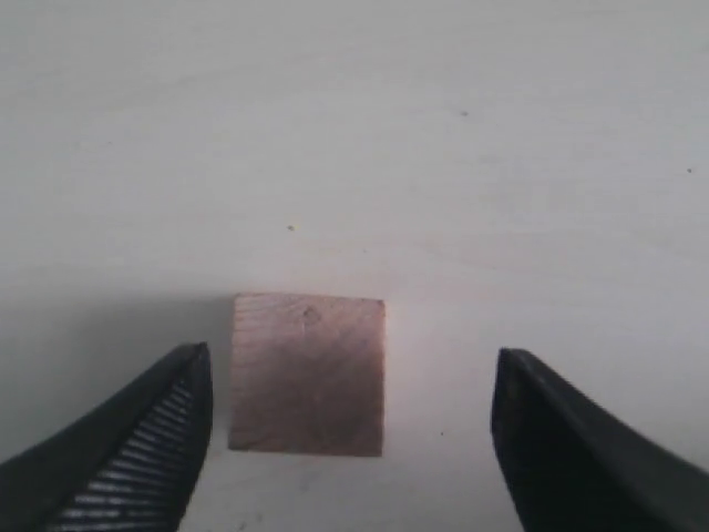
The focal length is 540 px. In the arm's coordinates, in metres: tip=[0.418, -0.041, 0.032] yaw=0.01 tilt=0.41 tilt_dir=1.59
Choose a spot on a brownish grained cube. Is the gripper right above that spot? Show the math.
Brownish grained cube: pixel (308, 351)
Going straight down, the gripper lands at: (359, 376)
Gap right in the image ≈ -0.013 m
Gap up in the image ≈ 0.005 m
Image right, in the arm's axes = (cos(yaw), sin(yaw)) = (cos(0.01), sin(0.01)) = (1.000, 0.010)
Image up, in the arm's axes = (-sin(yaw), cos(yaw)) = (-0.010, 1.000)
Move = gap right * image right + gap up * image up = -0.013 * (1.000, 0.010) + 0.005 * (-0.010, 1.000) = (-0.013, 0.005) m
New position = tip + move = (0.418, -0.041) + (-0.013, 0.005) = (0.405, -0.036) m
Distance to move = sqrt((-0.013)^2 + 0.005^2) = 0.014 m
Lined up (within 0.02 m)? 0.014 < 0.02, so yes
